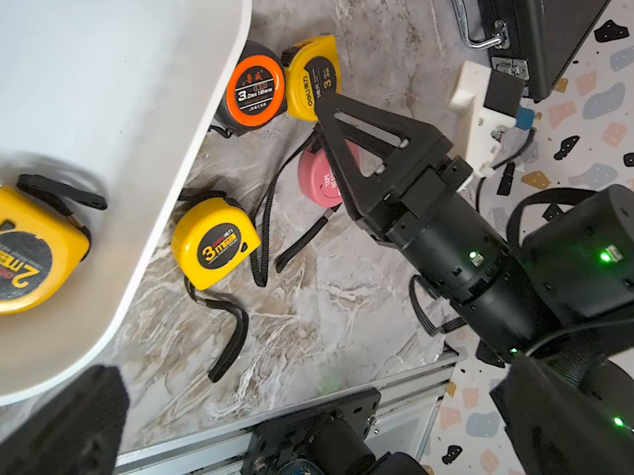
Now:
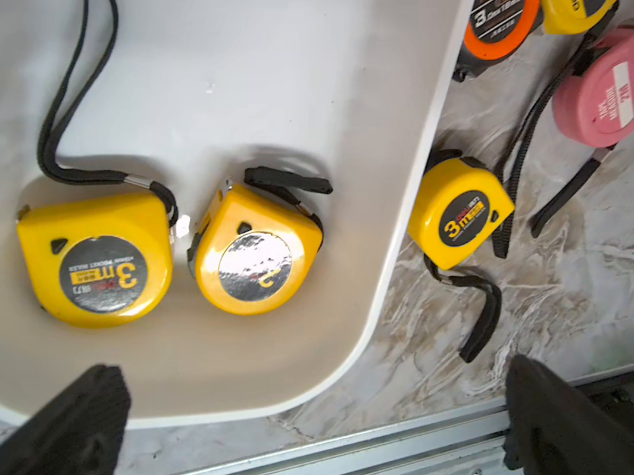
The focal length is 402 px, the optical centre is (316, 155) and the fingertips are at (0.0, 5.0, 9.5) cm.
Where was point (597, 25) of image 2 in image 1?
[323, 120]
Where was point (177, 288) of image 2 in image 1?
out of view
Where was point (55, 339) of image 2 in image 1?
out of view
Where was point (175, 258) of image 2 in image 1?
out of view
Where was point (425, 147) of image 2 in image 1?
[181, 179]
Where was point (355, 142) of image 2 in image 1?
[134, 169]
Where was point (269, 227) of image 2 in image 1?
[35, 228]
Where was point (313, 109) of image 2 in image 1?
[100, 135]
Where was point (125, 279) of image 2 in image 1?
out of view
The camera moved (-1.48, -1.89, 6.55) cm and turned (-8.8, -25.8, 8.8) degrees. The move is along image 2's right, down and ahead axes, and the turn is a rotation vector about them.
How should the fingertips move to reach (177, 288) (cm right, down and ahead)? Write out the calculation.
In image 1: out of view, so can't triangulate
Depth by eye ≈ 20.9 cm
Right of the camera ≈ -7.3 cm
Down from the camera ≈ 6.5 cm
From the fingertips = (right, down, depth) - fingertips = (-7.3, 6.5, 20.9) - (0.0, 5.0, 9.5) = (-7.3, 1.5, 11.4) cm
If I closed now, would that point be between the fingertips? no
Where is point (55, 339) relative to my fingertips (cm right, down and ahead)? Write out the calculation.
In image 1: out of view, so can't triangulate
Depth by eye ≈ 17.4 cm
Right of the camera ≈ -11.3 cm
Down from the camera ≈ 7.4 cm
From the fingertips = (right, down, depth) - fingertips = (-11.3, 7.4, 17.4) - (0.0, 5.0, 9.5) = (-11.3, 2.4, 7.9) cm
If I closed now, would that point be between the fingertips? no
